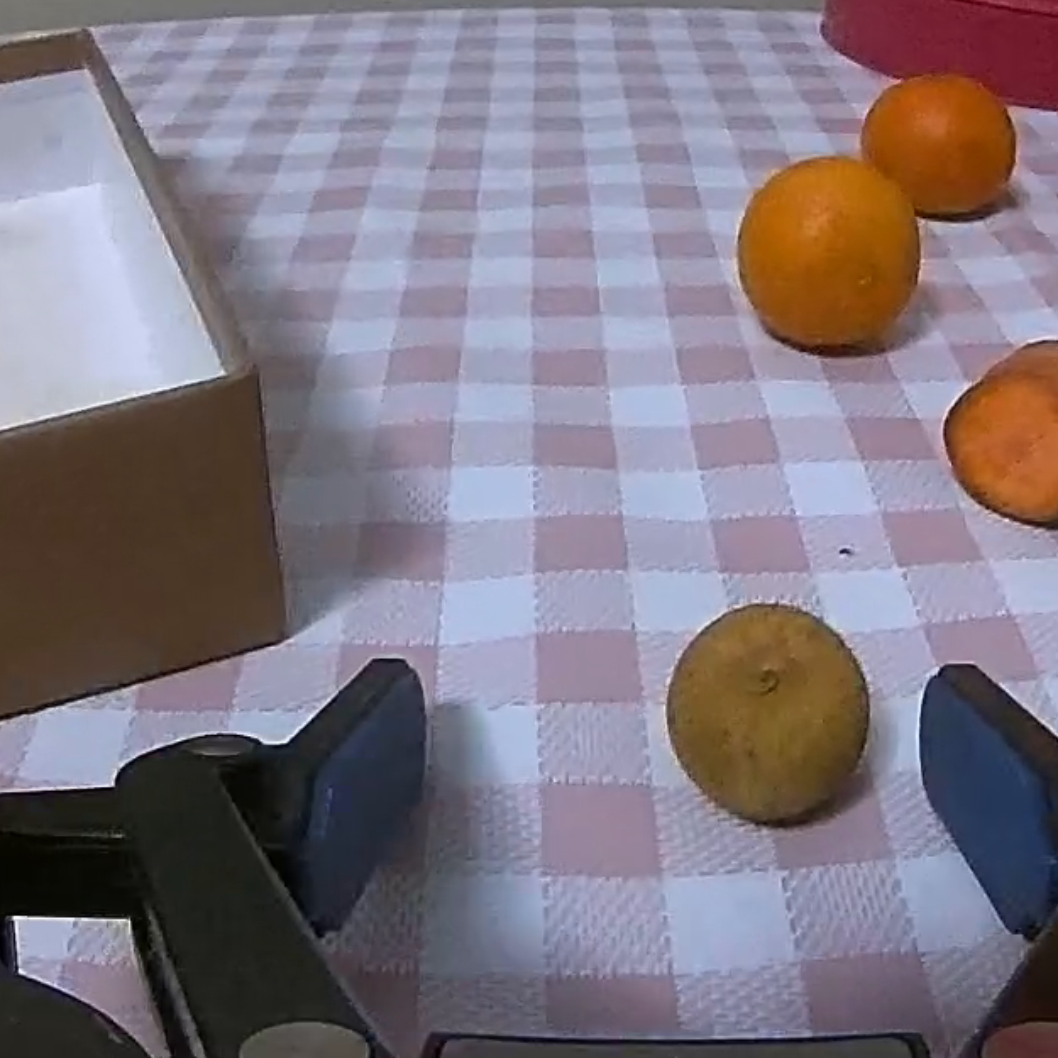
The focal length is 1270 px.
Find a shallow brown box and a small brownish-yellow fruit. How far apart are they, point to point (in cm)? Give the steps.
Shallow brown box: at (14, 501), depth ≈ 14.9 cm
Small brownish-yellow fruit: at (765, 693), depth ≈ 15.1 cm
Offset across the image ≈ 10.0 cm
Depth offset = 15.1 - 14.9 = 0.2 cm
Straight-line distance = √(offset across the image² + depth offset²) = √(10.0² + 0.2²) = 10.0 cm
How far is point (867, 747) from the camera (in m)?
0.171
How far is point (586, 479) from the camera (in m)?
0.225
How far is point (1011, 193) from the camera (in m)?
0.354
